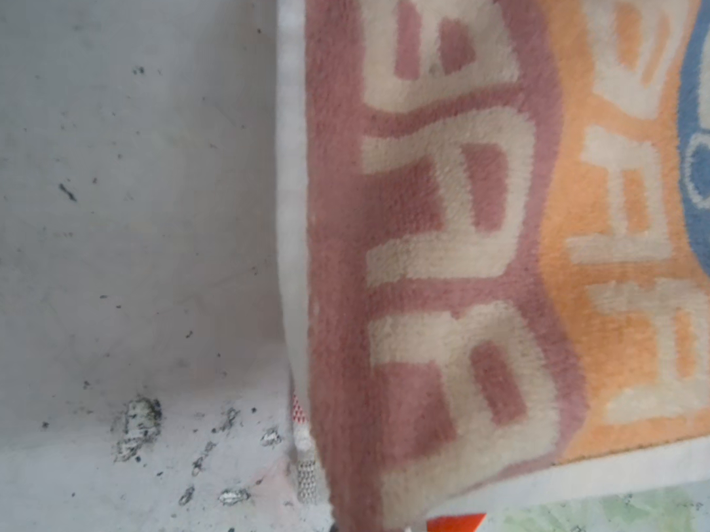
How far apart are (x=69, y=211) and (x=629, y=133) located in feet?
0.488

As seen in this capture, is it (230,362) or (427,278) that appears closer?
(427,278)

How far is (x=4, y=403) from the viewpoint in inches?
4.47

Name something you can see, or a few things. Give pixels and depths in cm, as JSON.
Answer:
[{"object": "bare table", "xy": [26, 122], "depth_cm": 11.0}, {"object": "striped towel", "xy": [604, 190], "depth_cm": 11.9}]

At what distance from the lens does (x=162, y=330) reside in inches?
4.78

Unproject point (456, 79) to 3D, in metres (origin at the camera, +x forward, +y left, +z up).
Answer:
(0.108, -0.024, 0.041)

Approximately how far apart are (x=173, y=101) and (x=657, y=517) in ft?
0.761

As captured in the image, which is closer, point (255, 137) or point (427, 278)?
point (427, 278)

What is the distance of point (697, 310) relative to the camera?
0.120m

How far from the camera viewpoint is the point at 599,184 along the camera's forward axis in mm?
118

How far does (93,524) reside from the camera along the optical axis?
121mm

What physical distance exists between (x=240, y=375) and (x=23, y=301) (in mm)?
56

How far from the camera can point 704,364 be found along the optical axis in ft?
0.382

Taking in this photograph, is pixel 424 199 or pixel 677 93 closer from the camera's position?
pixel 424 199

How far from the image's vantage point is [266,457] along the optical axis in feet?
0.433

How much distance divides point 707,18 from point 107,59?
171 millimetres

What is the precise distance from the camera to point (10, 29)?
4.24 inches

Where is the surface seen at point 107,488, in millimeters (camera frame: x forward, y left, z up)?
(122, 69, -58)
